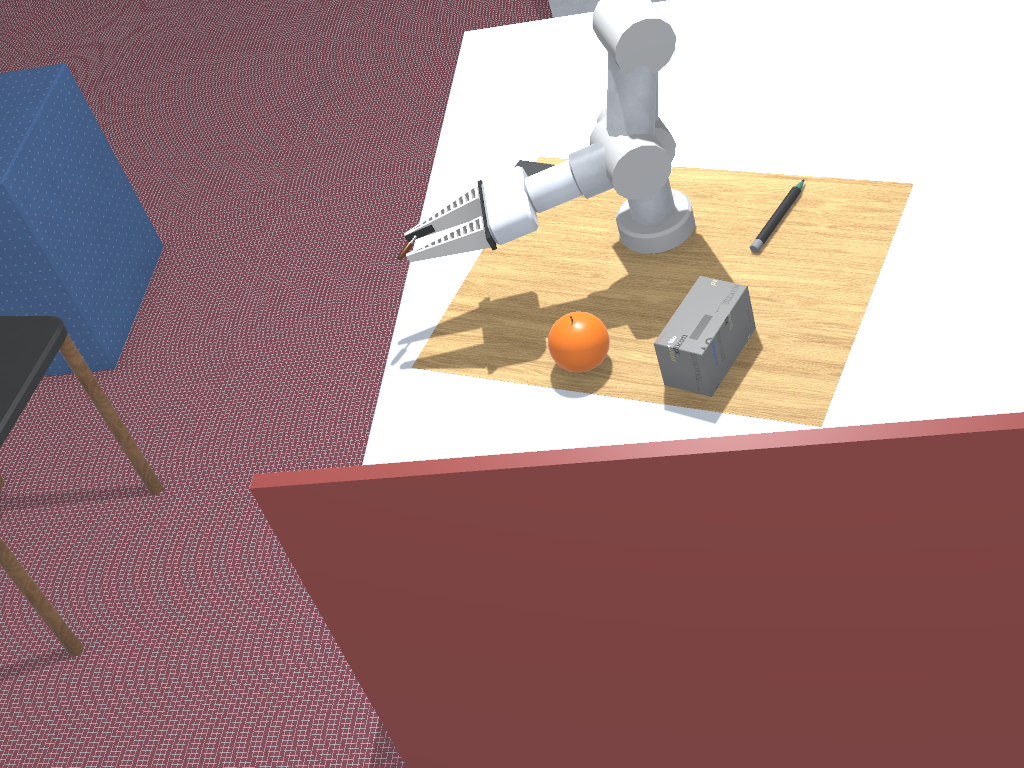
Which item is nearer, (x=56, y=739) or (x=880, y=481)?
(x=880, y=481)

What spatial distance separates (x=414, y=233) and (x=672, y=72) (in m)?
0.57

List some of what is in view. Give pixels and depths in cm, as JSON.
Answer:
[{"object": "marker", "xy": [776, 217], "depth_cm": 203.8}]

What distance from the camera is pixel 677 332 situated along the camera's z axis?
1847 mm

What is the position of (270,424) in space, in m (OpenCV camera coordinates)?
(-0.487, 0.082, 3.144)

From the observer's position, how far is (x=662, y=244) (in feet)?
6.73

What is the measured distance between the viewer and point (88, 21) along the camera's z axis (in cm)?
454.7

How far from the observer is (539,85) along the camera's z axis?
94.81 inches

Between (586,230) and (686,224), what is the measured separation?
0.500 feet

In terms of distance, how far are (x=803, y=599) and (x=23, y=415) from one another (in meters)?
2.18

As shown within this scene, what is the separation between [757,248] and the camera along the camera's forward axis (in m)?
2.01

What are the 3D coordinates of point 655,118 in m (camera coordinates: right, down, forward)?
(0.180, -0.333, 1.953)

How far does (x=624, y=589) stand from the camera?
168.6 cm

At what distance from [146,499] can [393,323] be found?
621 mm

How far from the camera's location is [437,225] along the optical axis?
2.00 m

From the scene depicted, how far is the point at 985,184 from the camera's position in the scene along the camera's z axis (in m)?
2.00

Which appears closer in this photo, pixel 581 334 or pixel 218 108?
pixel 581 334

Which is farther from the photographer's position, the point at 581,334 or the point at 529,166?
the point at 529,166
